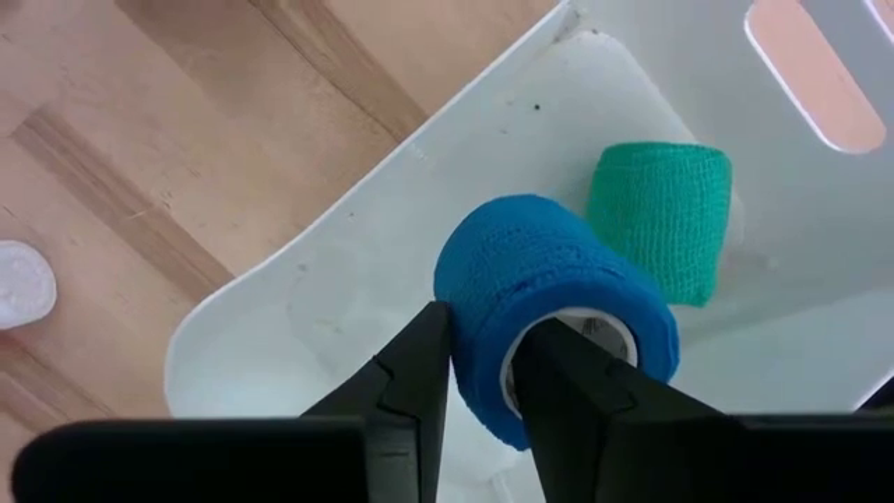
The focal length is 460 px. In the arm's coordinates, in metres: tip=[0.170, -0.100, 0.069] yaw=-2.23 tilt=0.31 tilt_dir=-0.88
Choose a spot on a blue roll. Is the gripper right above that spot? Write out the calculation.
Blue roll: at (524, 266)
Spot straight below the gripper: (488, 326)
Gap right in the picture ≈ 0.003 m
Gap up in the picture ≈ 0.016 m
Picture right, in the arm's axes = (cos(yaw), sin(yaw)) = (cos(-2.23), sin(-2.23)) = (-0.612, -0.790)
Picture up, in the arm's axes = (-sin(yaw), cos(yaw)) = (0.790, -0.612)
Move = gap right · picture right + gap up · picture up = 0.003 · (-0.612, -0.790) + 0.016 · (0.790, -0.612) = (0.011, -0.012) m
New position = tip + move = (0.170, -0.100) + (0.011, -0.012) = (0.181, -0.112) m
Length of the move = √(0.011² + (-0.012)²) = 0.016 m
Lined up (within 0.02 m)? 0.016 < 0.02, so yes
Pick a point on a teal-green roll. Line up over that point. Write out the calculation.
Teal-green roll: at (661, 217)
Spot straight below the gripper: (488, 326)
Gap right in the picture ≈ 0.062 m
Gap up in the picture ≈ 0.026 m
Picture right, in the arm's axes = (cos(yaw), sin(yaw)) = (cos(-2.23), sin(-2.23)) = (-0.612, -0.790)
Picture up, in the arm's axes = (-sin(yaw), cos(yaw)) = (0.790, -0.612)
Move = gap right · picture right + gap up · picture up = 0.062 · (-0.612, -0.790) + 0.026 · (0.790, -0.612) = (-0.017, -0.065) m
New position = tip + move = (0.170, -0.100) + (-0.017, -0.065) = (0.153, -0.165) m
Length of the move = √((-0.017)² + (-0.065)²) = 0.067 m
Lined up before the move (within 0.02 m)? 0.067 ≥ 0.02, so no
